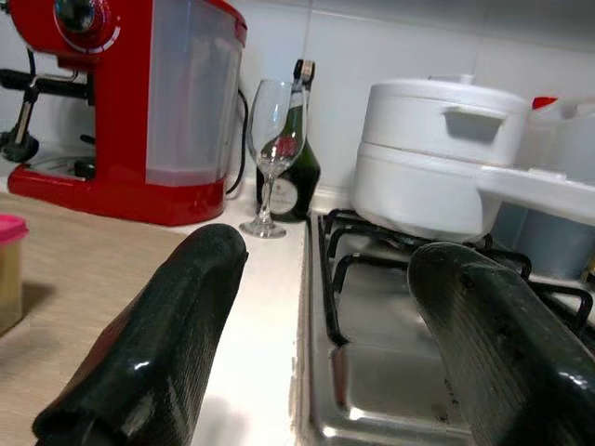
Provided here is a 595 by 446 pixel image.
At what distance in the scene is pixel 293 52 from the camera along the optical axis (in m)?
0.63

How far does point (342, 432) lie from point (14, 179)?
1.660ft

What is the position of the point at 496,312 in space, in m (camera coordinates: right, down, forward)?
(0.035, 0.016, 0.066)

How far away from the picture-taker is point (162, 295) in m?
0.06

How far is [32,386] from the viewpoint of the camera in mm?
192

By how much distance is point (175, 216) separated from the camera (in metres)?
0.48

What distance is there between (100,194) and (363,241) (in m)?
0.34

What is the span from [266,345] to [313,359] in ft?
0.13

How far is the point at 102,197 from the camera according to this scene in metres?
0.47

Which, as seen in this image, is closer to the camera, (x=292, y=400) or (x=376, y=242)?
(x=292, y=400)

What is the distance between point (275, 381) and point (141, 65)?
14.94 inches

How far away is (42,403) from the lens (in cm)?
18.3

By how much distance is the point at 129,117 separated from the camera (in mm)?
446

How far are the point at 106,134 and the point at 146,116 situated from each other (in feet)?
0.18

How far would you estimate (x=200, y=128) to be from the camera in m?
0.48

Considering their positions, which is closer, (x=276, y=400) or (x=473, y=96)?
(x=276, y=400)

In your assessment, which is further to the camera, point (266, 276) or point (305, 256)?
point (305, 256)

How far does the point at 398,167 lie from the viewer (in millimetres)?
435

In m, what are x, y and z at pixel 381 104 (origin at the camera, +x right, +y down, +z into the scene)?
(0.102, -0.140, 0.456)

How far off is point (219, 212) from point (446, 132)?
334 mm

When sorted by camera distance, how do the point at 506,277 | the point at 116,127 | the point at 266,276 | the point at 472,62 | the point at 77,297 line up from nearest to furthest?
1. the point at 506,277
2. the point at 77,297
3. the point at 266,276
4. the point at 116,127
5. the point at 472,62

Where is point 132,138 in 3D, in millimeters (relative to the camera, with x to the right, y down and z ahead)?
(-199, -98, 452)

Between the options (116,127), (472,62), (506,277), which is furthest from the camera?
(472,62)
